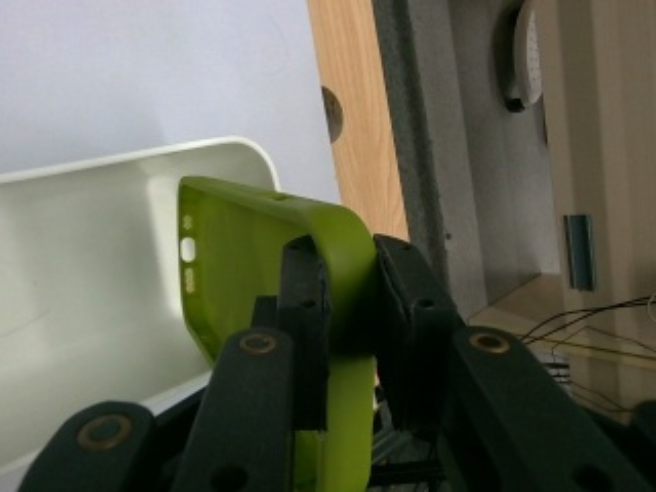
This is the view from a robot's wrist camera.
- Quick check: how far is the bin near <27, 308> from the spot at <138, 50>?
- 15.7 cm
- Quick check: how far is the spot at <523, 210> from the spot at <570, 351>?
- 67.5 cm
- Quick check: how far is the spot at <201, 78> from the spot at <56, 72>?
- 8.4 cm
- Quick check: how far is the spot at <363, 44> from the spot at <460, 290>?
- 124.1 cm
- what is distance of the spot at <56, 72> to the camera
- 22.6 cm
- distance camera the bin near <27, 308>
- 21.8 cm
